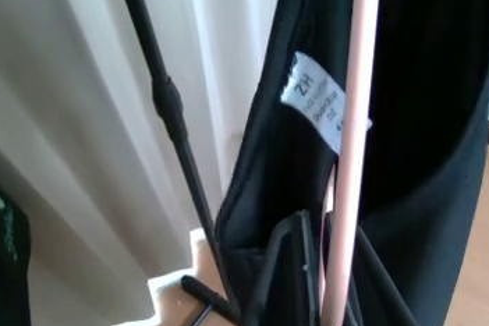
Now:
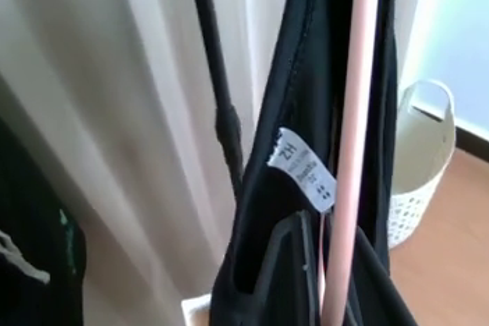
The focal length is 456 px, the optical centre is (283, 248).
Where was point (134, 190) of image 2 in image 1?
[82, 169]
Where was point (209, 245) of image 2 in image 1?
[170, 222]
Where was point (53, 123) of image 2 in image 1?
out of view
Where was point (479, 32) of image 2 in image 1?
out of view
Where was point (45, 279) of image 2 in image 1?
out of view
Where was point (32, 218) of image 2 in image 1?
out of view
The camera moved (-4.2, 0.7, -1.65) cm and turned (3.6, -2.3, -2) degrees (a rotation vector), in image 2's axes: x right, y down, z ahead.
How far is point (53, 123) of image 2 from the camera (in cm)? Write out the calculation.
In image 1: out of view, so can't triangulate
Depth ~ 59.5 cm
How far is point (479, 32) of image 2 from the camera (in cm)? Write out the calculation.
In image 1: out of view, so can't triangulate
Depth ~ 130.3 cm
